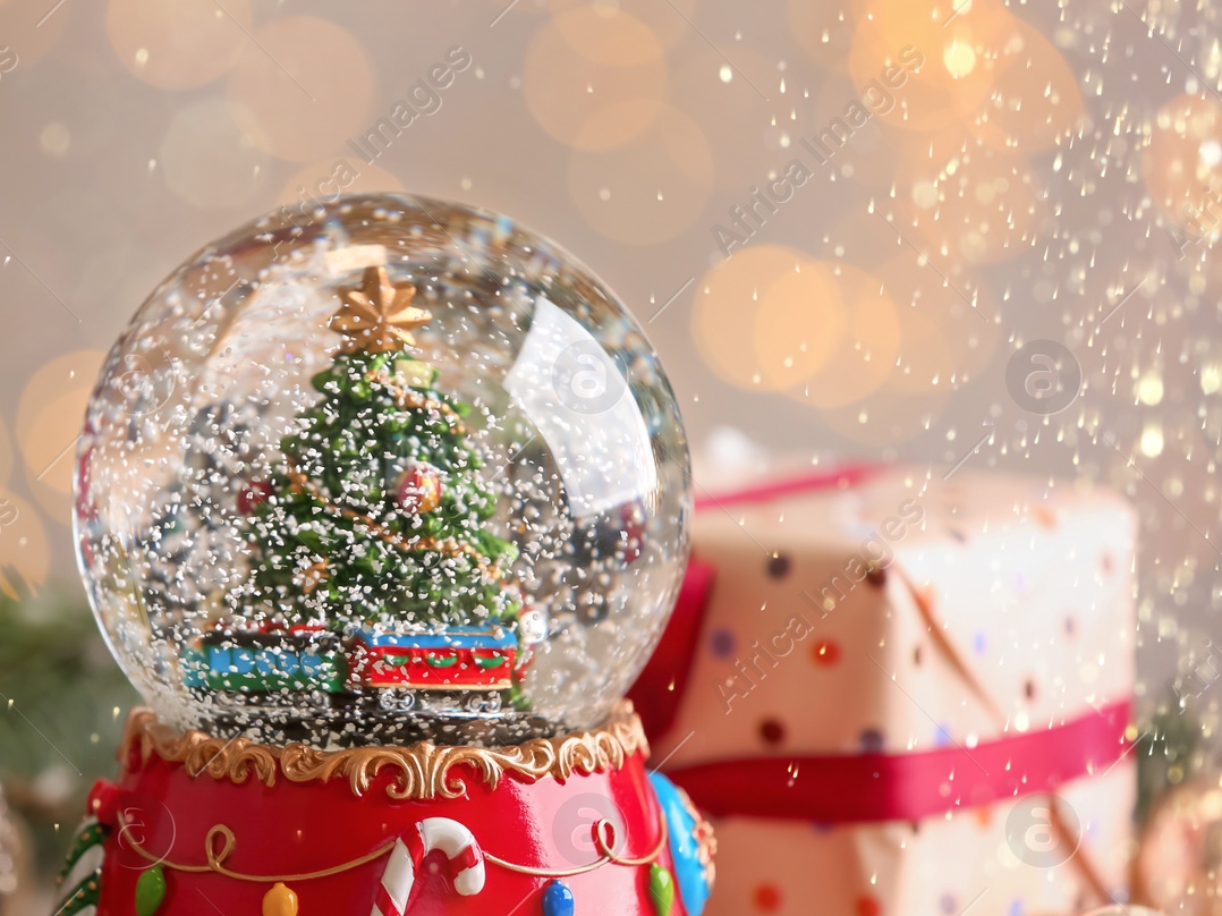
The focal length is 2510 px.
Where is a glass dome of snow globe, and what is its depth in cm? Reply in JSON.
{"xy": [381, 483], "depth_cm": 40.0}
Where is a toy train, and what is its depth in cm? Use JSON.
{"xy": [357, 670], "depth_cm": 40.4}
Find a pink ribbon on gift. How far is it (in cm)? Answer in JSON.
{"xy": [863, 771], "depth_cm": 47.0}
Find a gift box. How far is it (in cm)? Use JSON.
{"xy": [896, 728], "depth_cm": 46.8}
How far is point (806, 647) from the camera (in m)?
0.472
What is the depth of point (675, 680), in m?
0.488
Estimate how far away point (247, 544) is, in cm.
40.6
